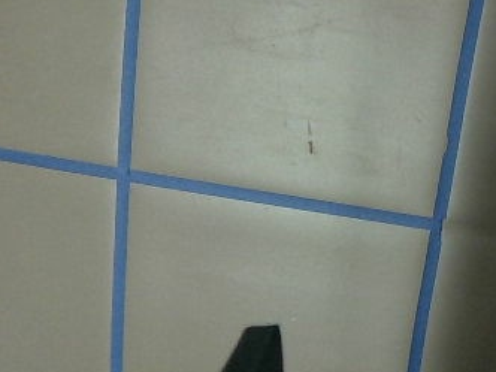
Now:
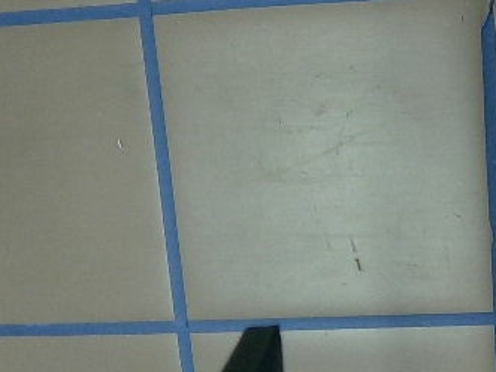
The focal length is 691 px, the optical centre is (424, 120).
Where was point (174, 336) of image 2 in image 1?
[113, 183]
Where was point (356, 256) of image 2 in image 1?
[310, 139]
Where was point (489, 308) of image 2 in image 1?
[428, 213]
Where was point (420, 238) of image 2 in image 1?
[377, 134]
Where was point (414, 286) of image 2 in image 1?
[361, 179]
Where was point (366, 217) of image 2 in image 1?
[328, 103]
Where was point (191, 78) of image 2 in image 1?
out of view
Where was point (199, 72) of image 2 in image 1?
out of view
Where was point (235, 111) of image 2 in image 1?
out of view
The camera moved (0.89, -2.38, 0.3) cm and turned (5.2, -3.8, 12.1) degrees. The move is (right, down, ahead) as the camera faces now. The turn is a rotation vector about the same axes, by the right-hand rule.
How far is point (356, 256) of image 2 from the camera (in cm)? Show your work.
Match in image 1: (310, 139)
Lens distortion: small
Corrected for the turn = (310, 139) rotated by (-5.2, 3.8, -12.1) degrees = (369, 220)
Shift in y = 220 - 256 = -36 px
Pixels from centre = 220 - 120 = 100 px
Depth = (focal length * move down - pixels from centre * move ahead) / shift = (691 * (-2.38) - 100 * 0.3) / (-36) = (-1644.58 - 30) / (-36) = -1674.58 / (-36) = 46.5 cm
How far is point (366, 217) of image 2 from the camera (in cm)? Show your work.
Match in image 1: (328, 103)
Lens distortion: small
Corrected for the turn = (328, 103) rotated by (-5.2, 3.8, -12.1) degrees = (379, 181)
Shift in y = 181 - 217 = -36 px
Pixels from centre = 181 - 120 = 61 px
Depth = (focal length * move down - pixels from centre * move ahead) / shift = (691 * (-2.38) - 61 * 0.3) / (-36) = (-1644.58 - 18.3) / (-36) = -1662.88 / (-36) = 46.2 cm
